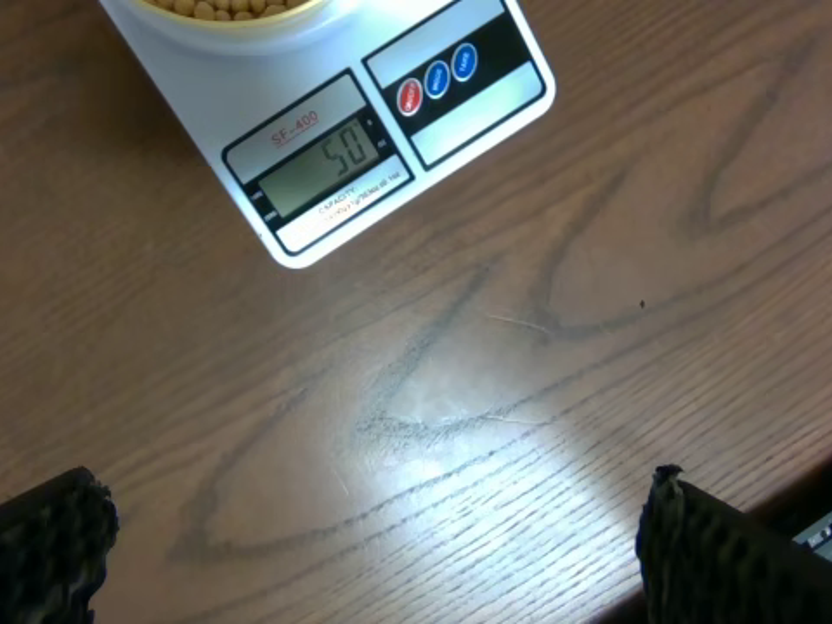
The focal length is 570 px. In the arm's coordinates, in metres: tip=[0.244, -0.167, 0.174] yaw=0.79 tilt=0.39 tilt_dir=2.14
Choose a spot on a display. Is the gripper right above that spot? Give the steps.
Display: pixel (340, 155)
Where the gripper would land: (347, 354)
Offset right in the image ~ -0.005 m
Offset up in the image ~ 0.091 m
Image right, in the arm's axes = (cos(yaw), sin(yaw)) = (cos(0.79), sin(0.79)) = (0.704, 0.710)
Image up, in the arm's axes = (-sin(yaw), cos(yaw)) = (-0.710, 0.704)
Move = offset right * image right + offset up * image up = -0.005 * (0.704, 0.710) + 0.091 * (-0.710, 0.704) = (-0.068, 0.061) m
Target = tip + move = (0.244, -0.167) + (-0.068, 0.061) = (0.176, -0.106) m
Distance to move = sqrt((-0.068)**2 + 0.061**2) = 0.091 m
Lined up (within 0.02 m)? 0.091 >= 0.02, so no
